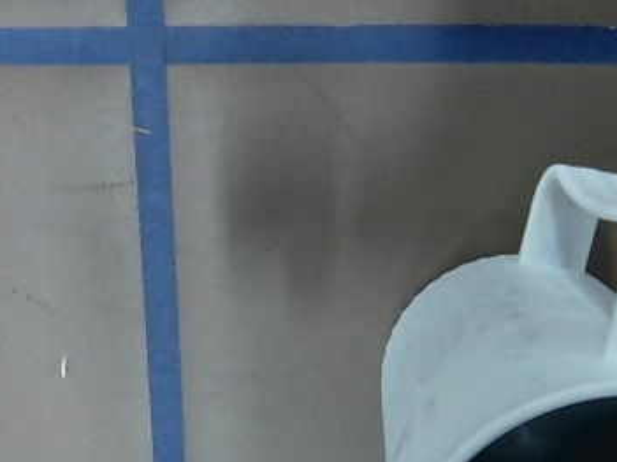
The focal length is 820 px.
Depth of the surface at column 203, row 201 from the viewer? That's 9.2in.
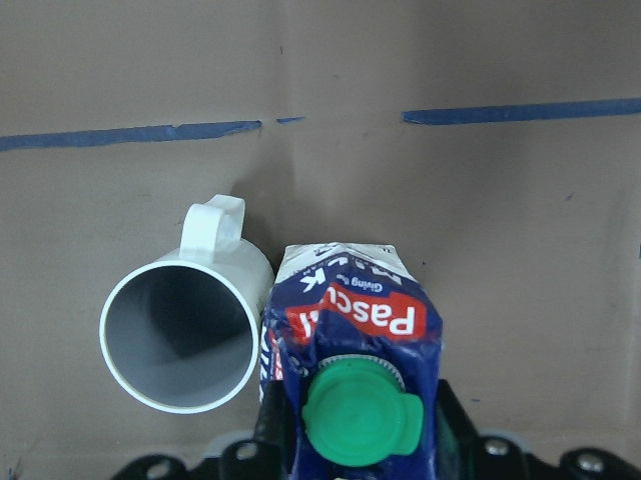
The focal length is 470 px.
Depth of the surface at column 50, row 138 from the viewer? That's 12.4in.
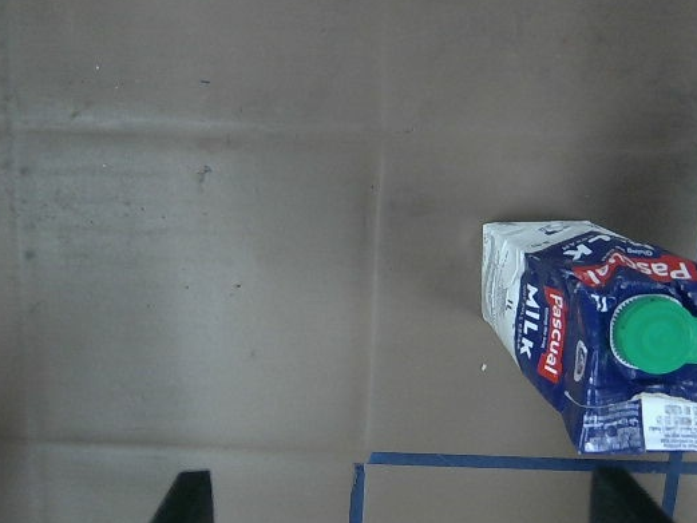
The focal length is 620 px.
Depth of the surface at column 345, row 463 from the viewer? That's 18.5in.
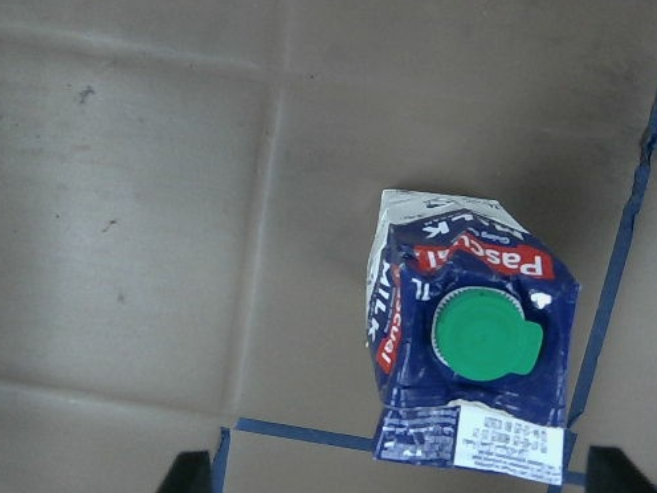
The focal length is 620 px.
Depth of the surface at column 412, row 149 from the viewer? That's 15.3in.
